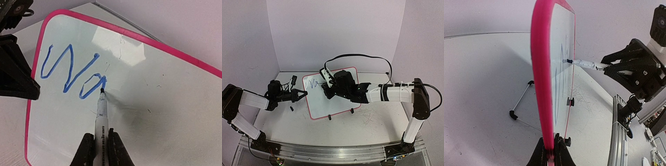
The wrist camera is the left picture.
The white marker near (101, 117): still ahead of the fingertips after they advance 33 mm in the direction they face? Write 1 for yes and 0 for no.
0
